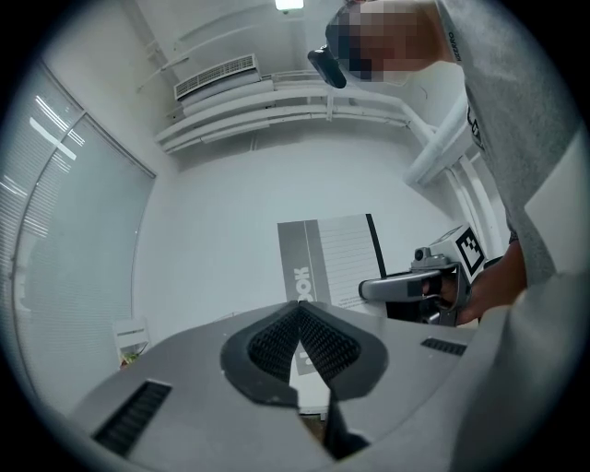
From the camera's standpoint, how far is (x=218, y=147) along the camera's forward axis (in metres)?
1.631

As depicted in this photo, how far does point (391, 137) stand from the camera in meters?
1.441

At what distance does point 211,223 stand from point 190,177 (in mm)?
889

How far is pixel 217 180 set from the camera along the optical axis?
139.8 centimetres

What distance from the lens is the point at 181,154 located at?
60.40 inches

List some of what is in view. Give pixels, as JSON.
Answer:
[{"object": "notebook", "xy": [332, 257]}]

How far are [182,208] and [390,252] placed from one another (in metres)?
2.102

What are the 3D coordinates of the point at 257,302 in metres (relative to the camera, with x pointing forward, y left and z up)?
(0.945, 0.279, -0.516)

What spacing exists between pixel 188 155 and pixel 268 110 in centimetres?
146.0

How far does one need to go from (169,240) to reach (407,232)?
7.601 feet

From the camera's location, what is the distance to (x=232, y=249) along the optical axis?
1.100 meters

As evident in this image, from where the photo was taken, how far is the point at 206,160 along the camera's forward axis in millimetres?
1551

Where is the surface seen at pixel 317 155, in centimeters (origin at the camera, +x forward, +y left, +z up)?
(138.2, -23.8, 84.1)

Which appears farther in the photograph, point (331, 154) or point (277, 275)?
point (331, 154)

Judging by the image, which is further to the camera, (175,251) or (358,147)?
(358,147)

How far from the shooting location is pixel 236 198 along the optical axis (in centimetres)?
127.7

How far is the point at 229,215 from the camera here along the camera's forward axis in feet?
4.000

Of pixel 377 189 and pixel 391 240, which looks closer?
pixel 391 240
